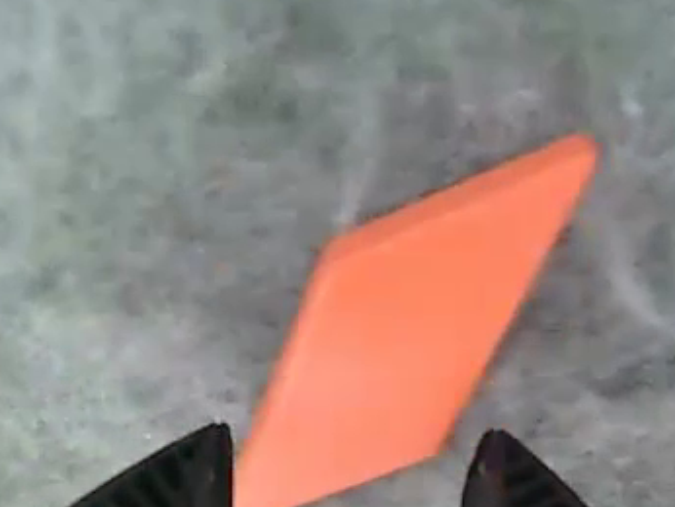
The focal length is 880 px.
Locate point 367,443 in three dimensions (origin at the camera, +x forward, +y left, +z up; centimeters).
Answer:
(12.9, -0.4, -2.8)

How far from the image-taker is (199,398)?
132 millimetres

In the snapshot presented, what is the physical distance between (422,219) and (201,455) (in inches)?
1.65

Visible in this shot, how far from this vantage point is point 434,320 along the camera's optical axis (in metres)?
0.12

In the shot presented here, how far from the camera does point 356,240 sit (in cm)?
11.8

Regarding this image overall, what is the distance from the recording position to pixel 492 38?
0.365 feet

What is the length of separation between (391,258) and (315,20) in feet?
0.10

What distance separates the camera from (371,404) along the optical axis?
126 millimetres

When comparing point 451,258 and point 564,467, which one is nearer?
point 451,258

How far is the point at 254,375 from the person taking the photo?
131 millimetres

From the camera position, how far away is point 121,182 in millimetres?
117

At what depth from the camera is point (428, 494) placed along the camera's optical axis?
5.50 inches

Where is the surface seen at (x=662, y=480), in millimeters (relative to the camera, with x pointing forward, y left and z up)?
(140, -50, -35)

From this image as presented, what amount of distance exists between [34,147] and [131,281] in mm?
23

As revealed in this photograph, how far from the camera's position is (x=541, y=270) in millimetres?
125

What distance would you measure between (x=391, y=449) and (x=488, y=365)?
1.9cm

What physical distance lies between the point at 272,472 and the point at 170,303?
3.0cm

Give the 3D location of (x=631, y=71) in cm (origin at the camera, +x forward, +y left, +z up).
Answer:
(11.4, -3.6, 2.2)

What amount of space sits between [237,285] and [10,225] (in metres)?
0.03

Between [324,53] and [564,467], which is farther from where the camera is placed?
[564,467]
